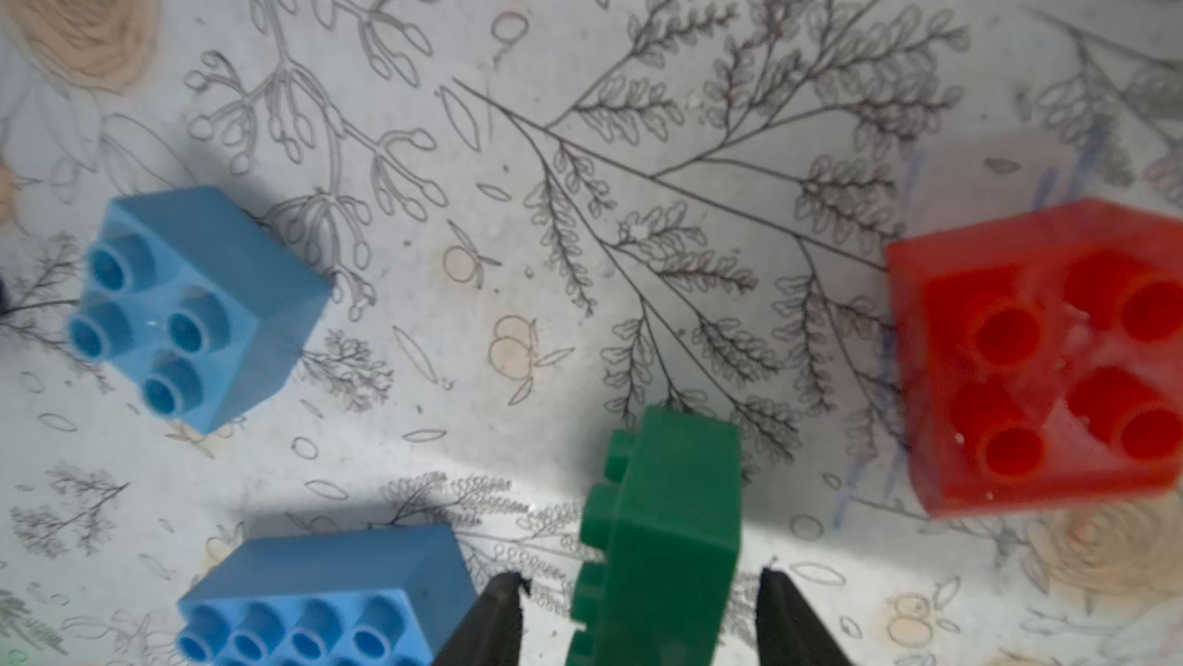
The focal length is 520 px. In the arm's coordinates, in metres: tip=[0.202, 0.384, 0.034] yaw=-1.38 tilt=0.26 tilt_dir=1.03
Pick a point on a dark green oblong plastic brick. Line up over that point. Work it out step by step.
Dark green oblong plastic brick: pixel (663, 511)
Spot straight below the gripper: (641, 600)
Offset right in the image ≈ 0.005 m
Offset up in the image ≈ 0.027 m
Image right, in the arm's axes = (cos(yaw), sin(yaw)) = (cos(-1.38), sin(-1.38)) = (0.190, -0.982)
Image up, in the arm's axes = (-sin(yaw), cos(yaw)) = (0.982, 0.190)
Move = offset right · image right + offset up · image up = 0.005 · (0.190, -0.982) + 0.027 · (0.982, 0.190) = (0.027, 0.000) m
New position = tip + move = (0.202, 0.384) + (0.027, 0.000) = (0.229, 0.384) m
Distance to move = √(0.027² + 0.000²) = 0.027 m
Lined up before moving (within 0.02 m)? 0.027 ≥ 0.02, so no
